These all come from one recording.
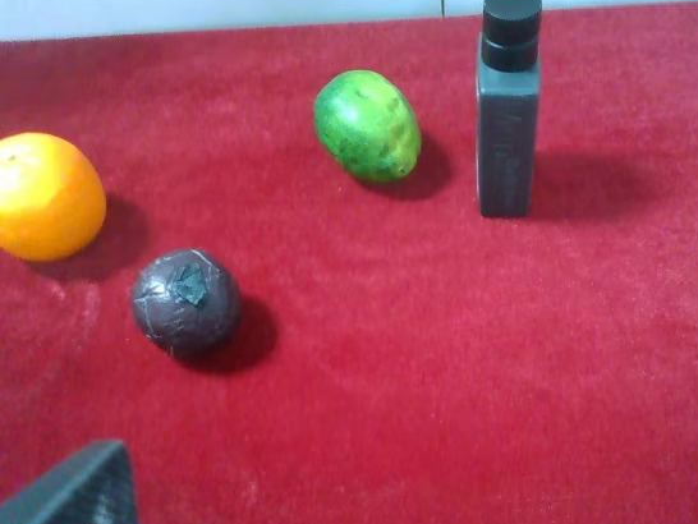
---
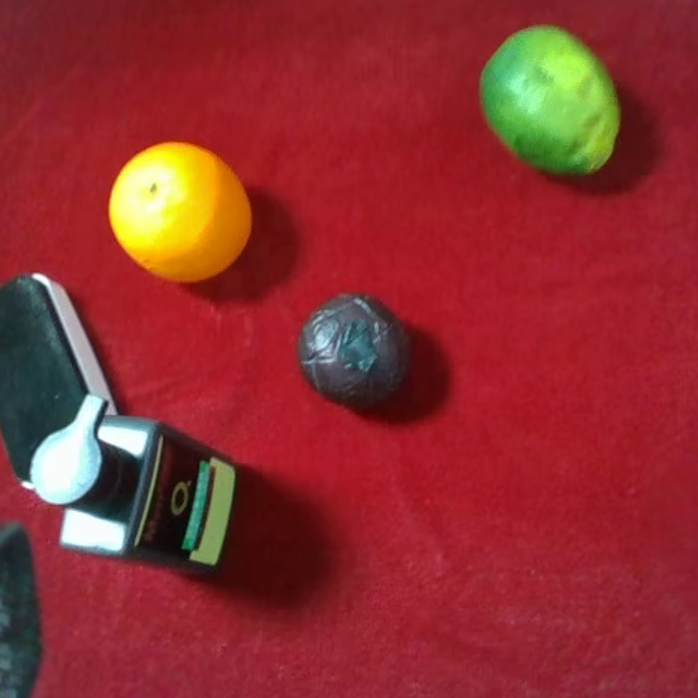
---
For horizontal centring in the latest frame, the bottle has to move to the right.
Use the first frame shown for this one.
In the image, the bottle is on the right.
